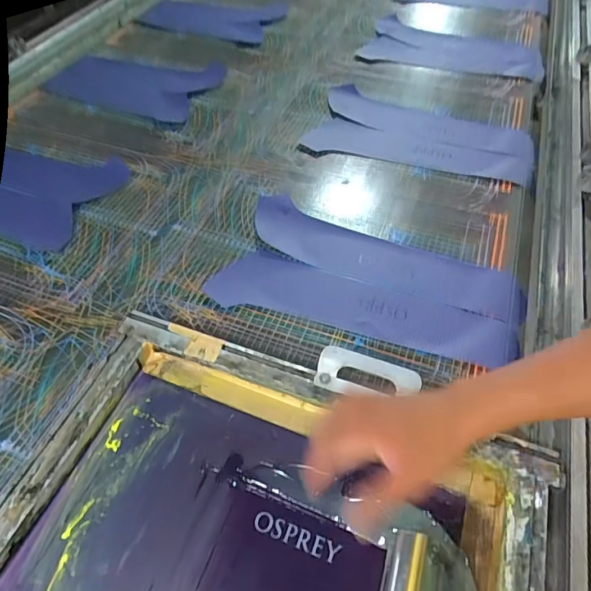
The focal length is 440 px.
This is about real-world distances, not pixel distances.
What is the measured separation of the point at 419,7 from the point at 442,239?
32.65 inches

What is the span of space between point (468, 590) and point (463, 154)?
0.694 meters

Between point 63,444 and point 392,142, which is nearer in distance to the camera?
point 63,444

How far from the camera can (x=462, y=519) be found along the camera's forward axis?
466 millimetres

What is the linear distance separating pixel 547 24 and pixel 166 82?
1.014 metres

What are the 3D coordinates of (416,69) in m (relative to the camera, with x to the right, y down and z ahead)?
(0.279, -0.523, 1.019)

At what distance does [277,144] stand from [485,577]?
0.764 meters

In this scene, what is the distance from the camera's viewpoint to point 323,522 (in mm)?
466

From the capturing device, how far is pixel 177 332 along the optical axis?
1.927 ft

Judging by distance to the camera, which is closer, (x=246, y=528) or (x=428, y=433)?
(x=428, y=433)

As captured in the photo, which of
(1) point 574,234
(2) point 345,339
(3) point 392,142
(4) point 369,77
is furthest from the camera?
(4) point 369,77

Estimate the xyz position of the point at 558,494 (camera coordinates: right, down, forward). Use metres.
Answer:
(0.273, 0.207, 0.458)

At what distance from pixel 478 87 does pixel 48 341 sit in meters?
0.986

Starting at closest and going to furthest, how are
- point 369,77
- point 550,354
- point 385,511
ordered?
point 550,354, point 385,511, point 369,77

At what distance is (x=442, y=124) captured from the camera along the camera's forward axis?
0.909 metres

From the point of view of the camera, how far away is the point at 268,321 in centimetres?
62.6

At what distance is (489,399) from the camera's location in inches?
14.46

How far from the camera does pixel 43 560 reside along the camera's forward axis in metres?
0.450

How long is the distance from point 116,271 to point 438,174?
584 millimetres

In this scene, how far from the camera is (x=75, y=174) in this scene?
2.718ft

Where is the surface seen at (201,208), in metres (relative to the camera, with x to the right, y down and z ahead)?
(-0.163, -0.151, 0.768)

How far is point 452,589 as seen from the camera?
430 mm

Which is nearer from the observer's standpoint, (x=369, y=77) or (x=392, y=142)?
(x=392, y=142)
